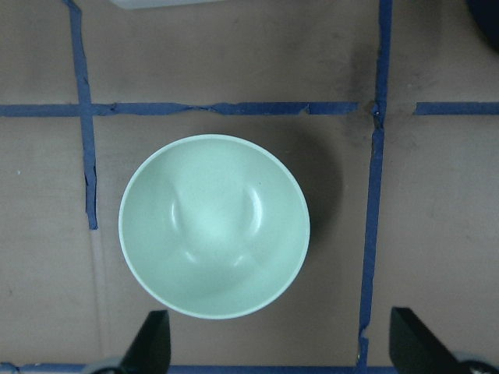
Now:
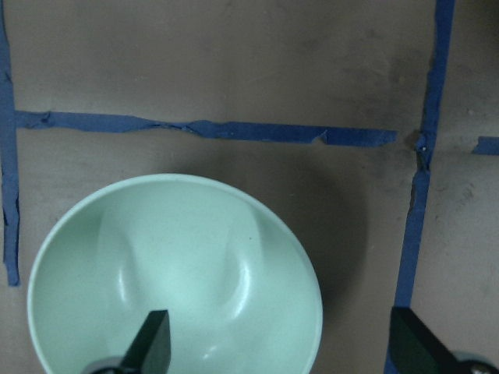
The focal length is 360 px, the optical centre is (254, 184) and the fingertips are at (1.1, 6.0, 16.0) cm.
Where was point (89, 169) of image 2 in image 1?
[145, 142]
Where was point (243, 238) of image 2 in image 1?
[255, 183]
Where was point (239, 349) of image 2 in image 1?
[256, 261]
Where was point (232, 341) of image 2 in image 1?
[251, 256]
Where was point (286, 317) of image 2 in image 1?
[287, 234]
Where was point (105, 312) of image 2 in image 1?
[163, 240]
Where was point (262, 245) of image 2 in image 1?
[268, 187]
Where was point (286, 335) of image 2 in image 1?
[287, 246]
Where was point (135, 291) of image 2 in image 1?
[181, 226]
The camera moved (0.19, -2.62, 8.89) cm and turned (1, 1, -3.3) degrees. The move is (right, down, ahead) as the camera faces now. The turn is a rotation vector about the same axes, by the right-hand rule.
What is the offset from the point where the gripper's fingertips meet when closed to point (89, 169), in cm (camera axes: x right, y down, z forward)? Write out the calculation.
Match in image 1: (145, 142)
Lens distortion: small
Corrected for the turn = (145, 142) rotated by (-1, -1, 3.3) degrees = (141, 142)
Disparity in x = 141 − 89 = 52 px
Pixels from centre = 141 − 254 = -113 px
Depth = (focal length × move right − pixels from centre × move ahead) ÷ disparity = (360 × 0.19 − (-113) × 8.89) ÷ 52 = (68.4 − (-1004.57)) ÷ 52 = 1072.97 ÷ 52 = 20.6 cm
Right of the camera = (x − centre x) × depth ÷ focal length = (89 − 254) × 20.6 ÷ 360 = -9.4 cm
Down from the camera = (y − centre y) × depth ÷ focal length = (169 − 184) × 20.6 ÷ 360 = -0.9 cm
From the fingertips = (right, down, depth) − fingertips = (-9.4, -0.9, 20.6) − (1.1, 6.0, 16.0) = (-10.5, -6.9, 4.6) cm
Between the fingers? no
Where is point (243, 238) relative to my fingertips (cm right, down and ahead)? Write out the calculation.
Match in image 1: (255, 183)
Lens distortion: small
Corrected for the turn = (255, 183) rotated by (-1, -1, 3.3) degrees = (249, 189)
Disparity in y = 189 − 238 = -49 px
Pixels from centre = 189 − 184 = 5 px
Depth = (focal length × move down − pixels from centre × move ahead) ÷ disparity = (360 × (-2.62) − 5 × 8.89) ÷ (-49) = (-943.2 − 44.45) ÷ (-49) = -987.65 ÷ (-49) = 20.2 cm
Right of the camera = (x − centre x) × depth ÷ focal length = (243 − 254) × 20.2 ÷ 360 = -0.6 cm
Down from the camera = (y − centre y) × depth ÷ focal length = (238 − 184) × 20.2 ÷ 360 = 3.0 cm
From the fingertips = (right, down, depth) − fingertips = (-0.6, 3.0, 20.2) − (1.1, 6.0, 16.0) = (-1.7, -3.0, 4.2) cm
Between the fingers? no
